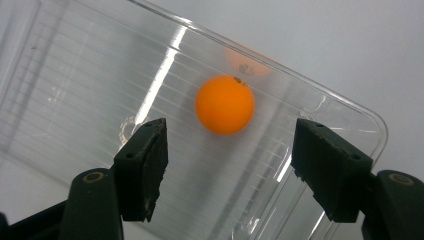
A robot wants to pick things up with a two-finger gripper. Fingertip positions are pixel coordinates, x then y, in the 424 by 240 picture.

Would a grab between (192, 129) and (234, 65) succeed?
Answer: Yes

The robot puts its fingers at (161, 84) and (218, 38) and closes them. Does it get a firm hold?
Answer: No

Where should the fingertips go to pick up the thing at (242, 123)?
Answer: [[223, 145], [226, 65]]

